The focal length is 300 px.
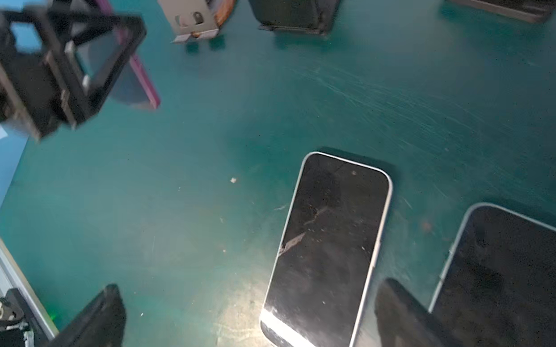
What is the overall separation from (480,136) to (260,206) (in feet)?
0.568

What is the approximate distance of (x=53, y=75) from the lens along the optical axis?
0.509 ft

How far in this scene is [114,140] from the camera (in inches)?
15.82

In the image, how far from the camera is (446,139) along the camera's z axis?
0.756 ft

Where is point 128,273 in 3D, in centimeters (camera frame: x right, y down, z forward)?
(-17.7, 10.9, 34.5)

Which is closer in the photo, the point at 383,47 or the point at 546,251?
the point at 546,251

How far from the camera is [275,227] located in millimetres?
276

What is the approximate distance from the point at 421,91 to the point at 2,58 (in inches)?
10.78

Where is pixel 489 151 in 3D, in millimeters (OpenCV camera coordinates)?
(138, -15, 219)

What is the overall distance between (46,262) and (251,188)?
0.365 metres

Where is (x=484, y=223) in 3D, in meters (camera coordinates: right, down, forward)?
(0.128, 0.027, 0.213)

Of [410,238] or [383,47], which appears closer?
[410,238]

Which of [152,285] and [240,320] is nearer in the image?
[240,320]

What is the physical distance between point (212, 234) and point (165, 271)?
0.236 ft

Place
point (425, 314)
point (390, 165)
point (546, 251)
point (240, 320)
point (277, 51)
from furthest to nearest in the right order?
point (277, 51) → point (240, 320) → point (390, 165) → point (546, 251) → point (425, 314)

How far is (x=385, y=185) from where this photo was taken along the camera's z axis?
0.240 metres

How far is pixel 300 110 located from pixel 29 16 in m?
0.212

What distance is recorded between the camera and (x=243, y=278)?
281 millimetres

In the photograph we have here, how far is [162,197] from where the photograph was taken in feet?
1.119

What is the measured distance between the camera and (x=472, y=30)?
0.233 m

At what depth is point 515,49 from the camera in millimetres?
221

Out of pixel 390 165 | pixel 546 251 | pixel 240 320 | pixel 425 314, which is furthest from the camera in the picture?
pixel 240 320

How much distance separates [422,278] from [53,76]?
0.264 metres
